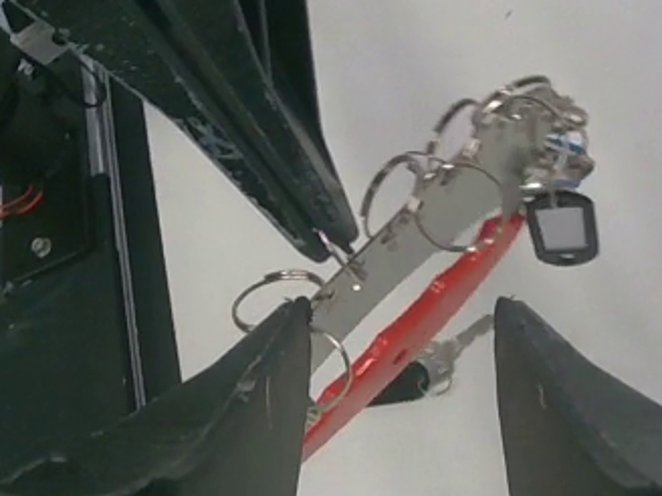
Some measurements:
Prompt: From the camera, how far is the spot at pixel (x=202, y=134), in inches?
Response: 6.3

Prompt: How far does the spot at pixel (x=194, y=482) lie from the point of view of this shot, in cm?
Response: 7.6

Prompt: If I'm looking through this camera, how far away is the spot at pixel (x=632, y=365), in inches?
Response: 15.3

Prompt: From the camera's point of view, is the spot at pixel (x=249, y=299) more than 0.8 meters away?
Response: No.

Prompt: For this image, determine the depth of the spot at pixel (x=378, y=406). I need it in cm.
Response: 43.2

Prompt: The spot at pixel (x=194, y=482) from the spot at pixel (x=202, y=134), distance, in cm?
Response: 9.5

